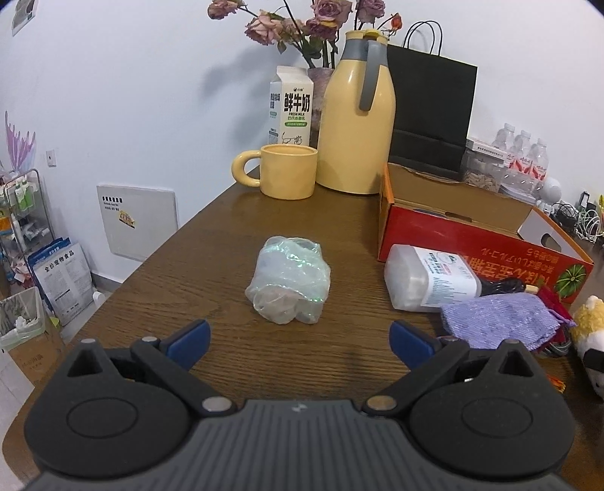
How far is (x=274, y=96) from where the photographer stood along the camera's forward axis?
0.527 metres

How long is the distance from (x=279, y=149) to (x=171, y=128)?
51.2 cm

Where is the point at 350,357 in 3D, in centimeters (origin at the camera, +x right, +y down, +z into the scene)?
(3.8, 7.9, 20.2)

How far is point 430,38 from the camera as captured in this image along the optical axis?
0.506 metres

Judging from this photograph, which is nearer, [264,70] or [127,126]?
[264,70]

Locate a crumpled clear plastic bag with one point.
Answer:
(288, 279)

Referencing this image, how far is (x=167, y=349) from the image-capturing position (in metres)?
0.096

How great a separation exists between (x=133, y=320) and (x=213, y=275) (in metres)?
0.093

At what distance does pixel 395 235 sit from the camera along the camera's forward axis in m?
0.292

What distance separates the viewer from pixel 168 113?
742 millimetres

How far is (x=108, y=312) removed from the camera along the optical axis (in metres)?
0.209

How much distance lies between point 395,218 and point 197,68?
2.441 feet

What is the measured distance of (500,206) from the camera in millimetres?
435

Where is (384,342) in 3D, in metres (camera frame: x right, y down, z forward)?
(0.070, 0.074, 0.216)

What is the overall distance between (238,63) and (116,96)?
0.491 metres

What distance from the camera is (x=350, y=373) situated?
188 millimetres

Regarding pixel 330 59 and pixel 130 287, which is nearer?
pixel 130 287

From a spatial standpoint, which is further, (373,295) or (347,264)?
(347,264)
